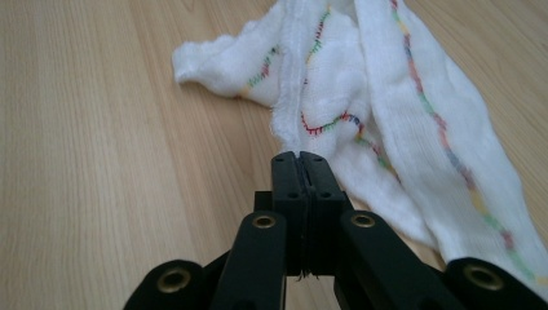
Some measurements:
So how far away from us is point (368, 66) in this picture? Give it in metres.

Approx. 0.162 metres

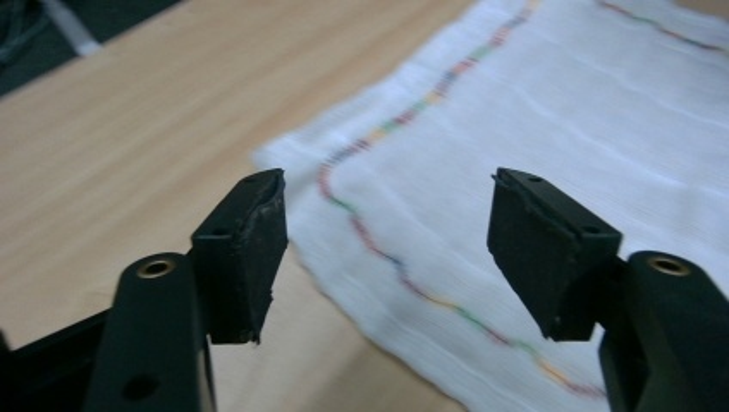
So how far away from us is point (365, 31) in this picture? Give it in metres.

Approx. 0.251 metres

